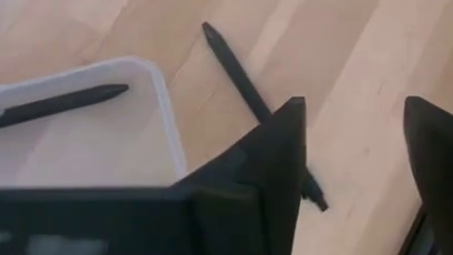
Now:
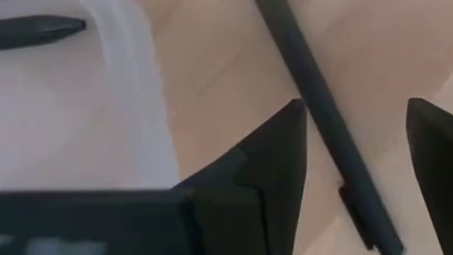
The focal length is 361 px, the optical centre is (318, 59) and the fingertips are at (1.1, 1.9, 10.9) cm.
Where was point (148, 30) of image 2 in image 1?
[165, 86]
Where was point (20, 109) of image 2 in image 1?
[92, 141]
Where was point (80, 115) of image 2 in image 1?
[128, 141]
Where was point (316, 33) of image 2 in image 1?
[255, 77]
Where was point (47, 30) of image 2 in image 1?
[108, 92]
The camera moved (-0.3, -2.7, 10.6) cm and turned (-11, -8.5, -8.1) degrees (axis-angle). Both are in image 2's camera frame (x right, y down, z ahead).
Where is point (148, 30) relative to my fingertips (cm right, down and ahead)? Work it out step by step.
Match in image 1: (165, 86)
Lens distortion: small
With the camera's turn undone = (165, 86) rotated by (11, 8.5, 8.1) degrees = (226, 0)
Disparity in x = 226 − 148 = 78 px
Pixels from centre = 226 − 318 = -92 px
Depth = (focal length × move right − pixels from centre × move ahead) / disparity = (361 × (-0.3) − (-92) × 10.6) / 78 = (-108.3 − (-975.2)) / 78 = 866.9 / 78 = 11.1 cm
Right of the camera = (x − centre x) × depth / focal length = (148 − 318) × 11.1 / 361 = -5.2 cm
Down from the camera = (y − centre y) × depth / focal length = (30 − 59) × 11.1 / 361 = -0.9 cm
From the fingertips = (right, down, depth) − fingertips = (-5.2, -0.9, 11.1) − (1.1, 1.9, 10.9) = (-6.3, -2.8, 0.2) cm
Would closing now pinch that exact spot? no
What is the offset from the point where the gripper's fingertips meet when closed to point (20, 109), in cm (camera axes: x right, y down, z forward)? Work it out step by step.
Match in image 1: (92, 141)
Lens distortion: small
With the camera's turn undone = (92, 141) rotated by (11, 8.5, 8.1) degrees = (160, 41)
Disparity in x = 160 − 20 = 140 px
Pixels from centre = 160 − 318 = -158 px
Depth = (focal length × move right − pixels from centre × move ahead) / disparity = (361 × (-0.3) − (-158) × 10.6) / 140 = (-108.3 − (-1674.8)) / 140 = 1566.5 / 140 = 11.2 cm
Right of the camera = (x − centre x) × depth / focal length = (20 − 318) × 11.2 / 361 = -9.2 cm
Down from the camera = (y − centre y) × depth / focal length = (109 − 59) × 11.2 / 361 = 1.6 cm
From the fingertips = (right, down, depth) − fingertips = (-9.2, 1.6, 11.2) − (1.1, 1.9, 10.9) = (-10.3, -0.3, 0.3) cm
Would closing now pinch that exact spot? no
